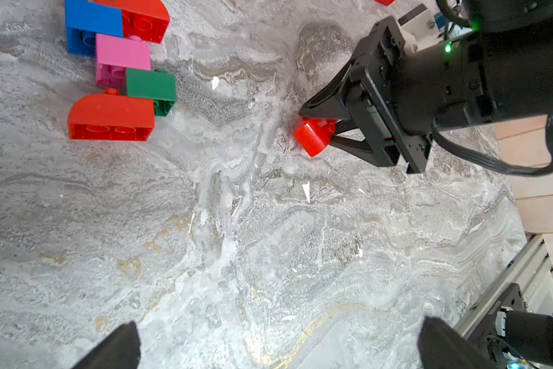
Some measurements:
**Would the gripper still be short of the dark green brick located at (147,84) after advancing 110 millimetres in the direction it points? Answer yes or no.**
yes

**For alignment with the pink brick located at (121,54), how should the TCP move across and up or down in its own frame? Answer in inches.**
left 4.1, up 2.5

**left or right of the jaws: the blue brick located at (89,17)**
left

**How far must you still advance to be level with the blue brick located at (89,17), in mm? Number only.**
142

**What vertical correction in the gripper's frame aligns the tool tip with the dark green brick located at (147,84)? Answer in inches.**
up 1.8

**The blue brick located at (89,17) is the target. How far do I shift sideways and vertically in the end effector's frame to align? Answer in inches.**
left 4.7, up 3.3

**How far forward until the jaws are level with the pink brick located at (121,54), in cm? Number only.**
14.0

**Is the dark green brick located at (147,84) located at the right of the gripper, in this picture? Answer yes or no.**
no

